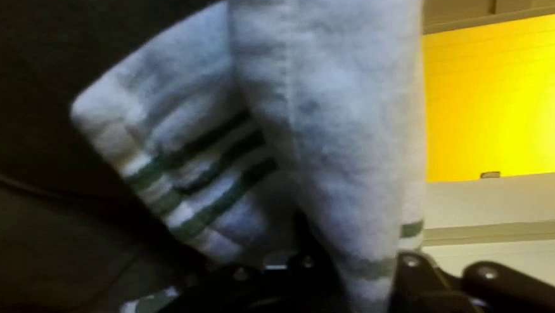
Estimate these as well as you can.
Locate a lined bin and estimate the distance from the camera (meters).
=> No lined bin in this image.
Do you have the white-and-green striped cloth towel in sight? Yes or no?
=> Yes.
